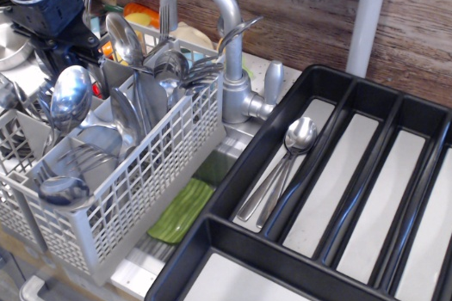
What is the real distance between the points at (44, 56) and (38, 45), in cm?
1.4
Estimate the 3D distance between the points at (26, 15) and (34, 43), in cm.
3.5
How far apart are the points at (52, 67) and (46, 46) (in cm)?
2.8
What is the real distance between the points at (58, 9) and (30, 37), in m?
0.050
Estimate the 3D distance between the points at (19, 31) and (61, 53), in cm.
6.0
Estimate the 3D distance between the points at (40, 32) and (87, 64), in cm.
6.3
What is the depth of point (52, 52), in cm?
49.4
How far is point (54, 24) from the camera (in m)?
0.449
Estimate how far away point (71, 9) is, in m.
0.461
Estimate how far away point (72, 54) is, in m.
0.475
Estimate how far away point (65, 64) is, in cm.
47.8
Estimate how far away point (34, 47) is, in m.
0.482
